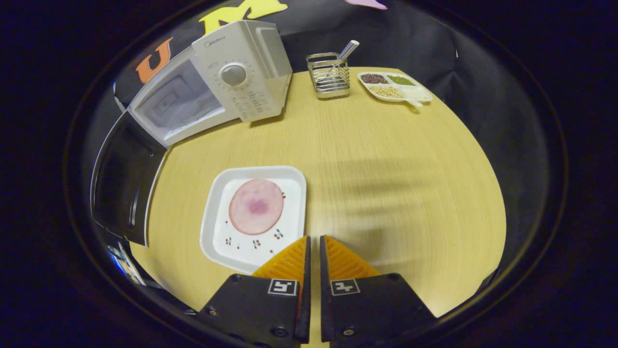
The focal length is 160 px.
What is the distance between the camera and the point at (212, 159), in m? Roughly is fine. Tell me briefly.

0.26 m or so.

What depth does the camera see the point at (376, 173) at, in m? Roughly is fine. Tell me briefly.

The point at (376, 173) sits about 0.18 m away.

State how much farther from the camera the point at (377, 75) is than the point at (304, 148). (in m) Roughly is fine. Tell me briefly.

Close to 0.05 m.

